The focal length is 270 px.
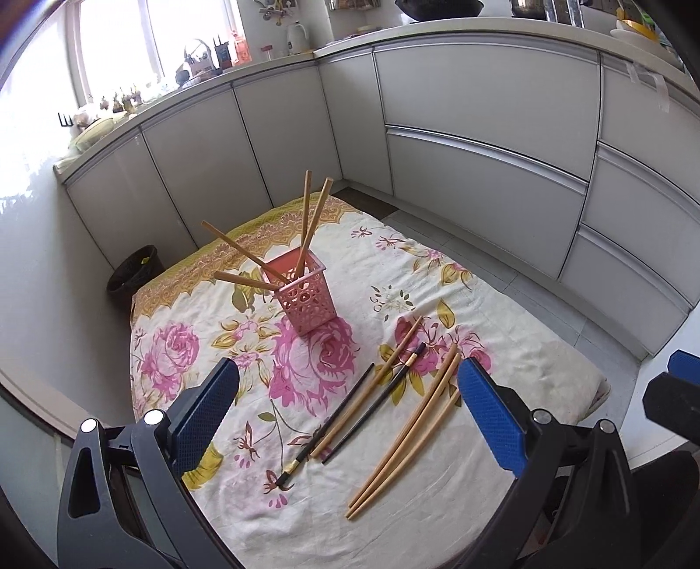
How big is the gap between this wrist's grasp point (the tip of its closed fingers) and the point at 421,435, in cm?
20.3

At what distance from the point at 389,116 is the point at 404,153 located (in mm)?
153

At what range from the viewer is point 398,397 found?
0.996 feet

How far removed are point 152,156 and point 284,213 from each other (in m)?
0.68

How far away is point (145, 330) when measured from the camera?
454 mm

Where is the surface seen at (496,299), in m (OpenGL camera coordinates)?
(0.224, -0.020, -0.370)

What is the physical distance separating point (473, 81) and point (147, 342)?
985 millimetres

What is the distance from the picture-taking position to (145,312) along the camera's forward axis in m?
0.49

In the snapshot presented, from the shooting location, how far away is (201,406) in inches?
2.98

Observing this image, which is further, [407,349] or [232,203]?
[232,203]

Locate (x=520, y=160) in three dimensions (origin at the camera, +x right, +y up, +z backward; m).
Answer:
(0.444, 0.327, -0.542)

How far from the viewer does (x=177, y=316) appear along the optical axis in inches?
18.32

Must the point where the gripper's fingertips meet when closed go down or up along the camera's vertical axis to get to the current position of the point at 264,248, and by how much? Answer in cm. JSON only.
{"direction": "up", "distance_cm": 12.0}

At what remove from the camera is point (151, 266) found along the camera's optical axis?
74.0 cm

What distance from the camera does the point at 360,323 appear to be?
0.40 m

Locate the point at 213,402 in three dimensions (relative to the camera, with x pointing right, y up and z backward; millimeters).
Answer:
(-50, -43, -84)

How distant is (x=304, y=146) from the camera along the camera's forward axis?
3.716 feet

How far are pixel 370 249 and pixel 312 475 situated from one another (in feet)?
1.30

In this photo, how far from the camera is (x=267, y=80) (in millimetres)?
846

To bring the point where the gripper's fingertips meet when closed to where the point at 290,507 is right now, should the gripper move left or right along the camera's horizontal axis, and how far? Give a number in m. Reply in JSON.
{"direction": "left", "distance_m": 0.066}

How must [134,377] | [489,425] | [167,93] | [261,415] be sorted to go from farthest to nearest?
1. [167,93]
2. [134,377]
3. [261,415]
4. [489,425]

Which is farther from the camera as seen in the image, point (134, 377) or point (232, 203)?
point (232, 203)

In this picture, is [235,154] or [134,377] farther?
[235,154]

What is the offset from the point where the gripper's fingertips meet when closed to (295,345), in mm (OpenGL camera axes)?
(-81, -52, -259)

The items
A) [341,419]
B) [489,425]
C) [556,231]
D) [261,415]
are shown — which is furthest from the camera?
[556,231]

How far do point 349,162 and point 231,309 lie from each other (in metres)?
1.02

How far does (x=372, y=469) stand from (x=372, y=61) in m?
1.09
